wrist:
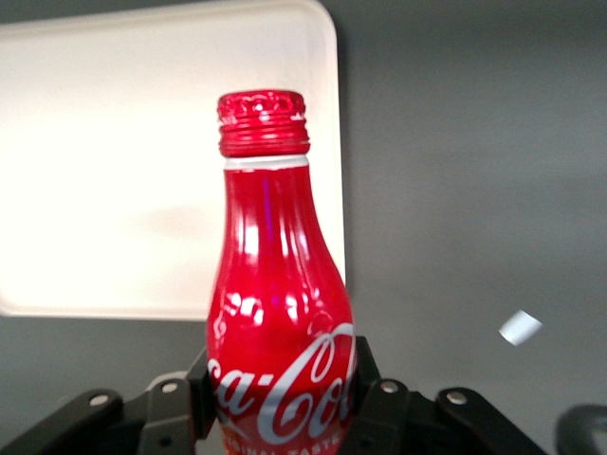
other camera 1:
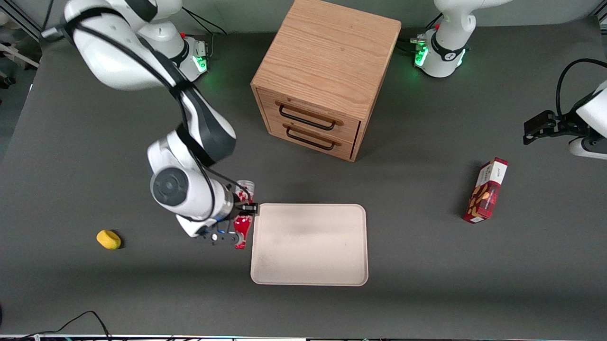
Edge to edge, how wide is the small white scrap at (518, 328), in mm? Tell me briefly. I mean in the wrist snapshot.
30 millimetres or so.
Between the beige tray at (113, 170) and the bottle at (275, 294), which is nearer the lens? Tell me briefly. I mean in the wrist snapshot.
The bottle is the nearer one.
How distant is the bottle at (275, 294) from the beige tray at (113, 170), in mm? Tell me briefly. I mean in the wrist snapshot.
My estimate is 291 millimetres.
